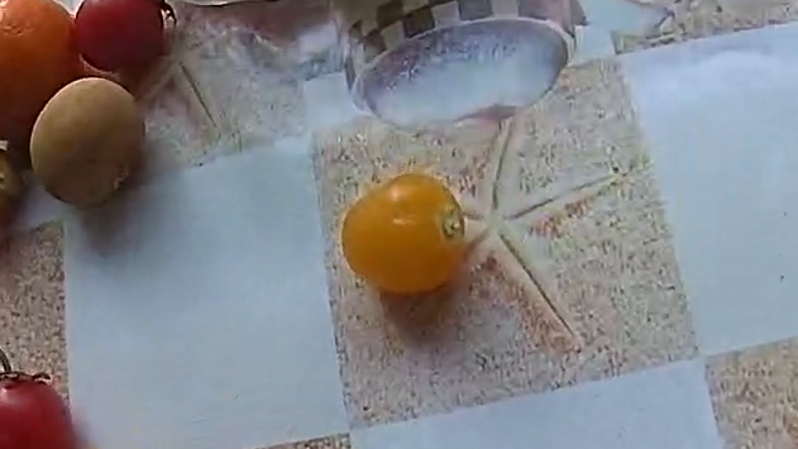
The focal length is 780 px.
Q: If a banner gradually covered the image from the top down, which of the brown round fruit at (86,139) or the yellow tomato at (402,232) would be hidden first?
A: The brown round fruit.
Q: Which word wrongly describes where the brown round fruit at (86,139) is relative to the yellow tomato at (402,232), right or left?
A: Right.
Q: Shove the brown round fruit at (86,139) away from the yellow tomato at (402,232): does it go left or right in this picture?
A: Left.
